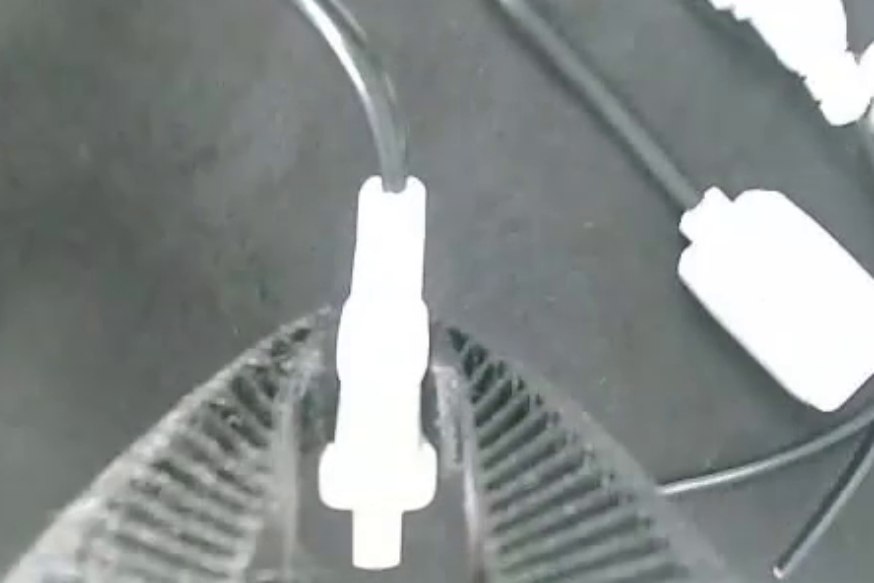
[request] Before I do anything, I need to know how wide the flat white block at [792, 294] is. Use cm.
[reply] 3.2 centimetres
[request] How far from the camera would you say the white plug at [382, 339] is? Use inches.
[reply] 4.7 inches
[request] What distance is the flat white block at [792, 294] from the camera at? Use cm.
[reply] 20.7 centimetres
